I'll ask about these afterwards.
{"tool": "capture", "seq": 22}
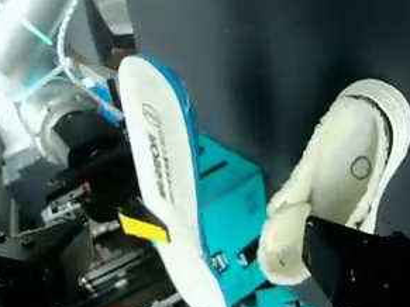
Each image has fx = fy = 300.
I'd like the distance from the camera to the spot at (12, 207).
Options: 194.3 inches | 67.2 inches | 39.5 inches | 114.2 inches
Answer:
194.3 inches
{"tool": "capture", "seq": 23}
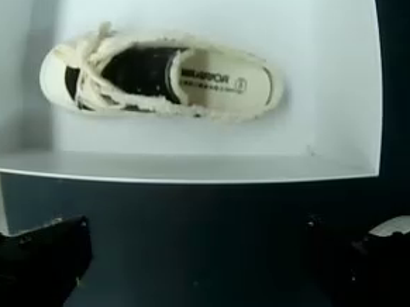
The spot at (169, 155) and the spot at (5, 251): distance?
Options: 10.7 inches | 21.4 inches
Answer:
10.7 inches
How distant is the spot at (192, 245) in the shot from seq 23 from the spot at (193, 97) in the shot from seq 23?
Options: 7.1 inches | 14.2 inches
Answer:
7.1 inches
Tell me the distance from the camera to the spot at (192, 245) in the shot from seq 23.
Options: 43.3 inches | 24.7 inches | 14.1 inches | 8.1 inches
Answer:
14.1 inches
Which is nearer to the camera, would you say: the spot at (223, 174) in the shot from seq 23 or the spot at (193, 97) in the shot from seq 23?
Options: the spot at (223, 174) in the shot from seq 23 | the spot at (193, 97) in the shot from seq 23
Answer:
the spot at (223, 174) in the shot from seq 23
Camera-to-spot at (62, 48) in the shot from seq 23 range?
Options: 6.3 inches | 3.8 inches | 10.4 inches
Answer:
10.4 inches
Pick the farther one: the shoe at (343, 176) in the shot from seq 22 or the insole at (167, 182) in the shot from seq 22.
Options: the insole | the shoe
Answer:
the shoe
